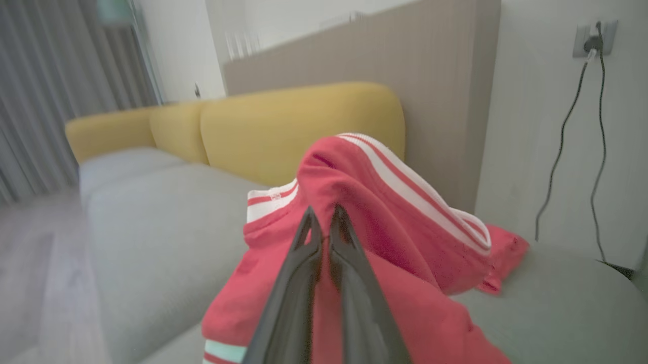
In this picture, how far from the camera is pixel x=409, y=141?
877 millimeters.

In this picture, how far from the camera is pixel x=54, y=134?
2402 millimeters.

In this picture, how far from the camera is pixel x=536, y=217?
886 millimeters.

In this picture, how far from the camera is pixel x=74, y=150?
1988 millimeters.

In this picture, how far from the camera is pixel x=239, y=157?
1152 millimeters.

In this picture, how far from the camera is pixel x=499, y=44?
807 millimeters.

